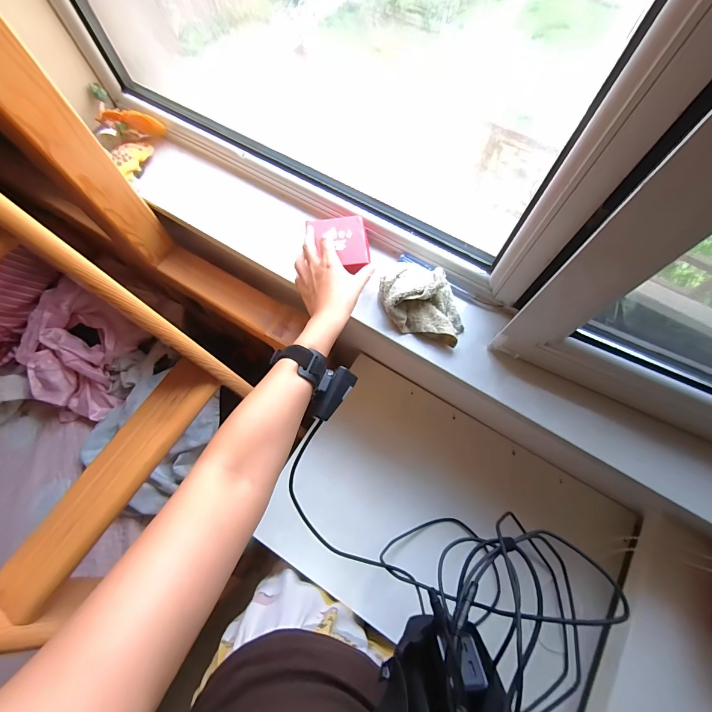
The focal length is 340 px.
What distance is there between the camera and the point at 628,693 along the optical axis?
0.446 m

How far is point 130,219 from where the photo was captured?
0.546 meters

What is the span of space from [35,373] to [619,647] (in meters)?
1.278

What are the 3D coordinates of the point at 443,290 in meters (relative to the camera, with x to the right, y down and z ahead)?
(0.128, -0.096, 0.494)

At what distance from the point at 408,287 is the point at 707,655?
0.663 meters

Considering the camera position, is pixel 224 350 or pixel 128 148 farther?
pixel 224 350

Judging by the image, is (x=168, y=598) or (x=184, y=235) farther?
(x=184, y=235)

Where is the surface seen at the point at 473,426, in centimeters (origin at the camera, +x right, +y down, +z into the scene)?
(23.1, 13.9, 66.4)

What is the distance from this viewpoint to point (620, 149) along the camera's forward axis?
0.274m

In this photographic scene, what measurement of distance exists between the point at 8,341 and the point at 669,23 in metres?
1.271

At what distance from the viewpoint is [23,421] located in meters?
0.929

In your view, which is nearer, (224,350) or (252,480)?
(252,480)

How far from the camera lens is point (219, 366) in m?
0.484

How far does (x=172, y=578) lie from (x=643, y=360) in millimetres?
550

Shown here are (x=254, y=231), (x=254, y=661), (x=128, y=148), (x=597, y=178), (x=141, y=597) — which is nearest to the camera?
(x=141, y=597)

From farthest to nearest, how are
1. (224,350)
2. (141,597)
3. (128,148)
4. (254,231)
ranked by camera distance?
(224,350) > (254,231) > (128,148) > (141,597)

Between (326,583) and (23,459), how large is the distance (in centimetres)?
91.5

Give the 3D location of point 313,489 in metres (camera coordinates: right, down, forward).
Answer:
(-0.082, 0.253, 0.641)

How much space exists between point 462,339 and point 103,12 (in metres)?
0.739

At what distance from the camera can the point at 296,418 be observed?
36.0 cm

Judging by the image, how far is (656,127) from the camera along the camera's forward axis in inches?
9.83

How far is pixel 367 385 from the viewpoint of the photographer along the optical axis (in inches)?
27.08

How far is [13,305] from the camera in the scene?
825mm
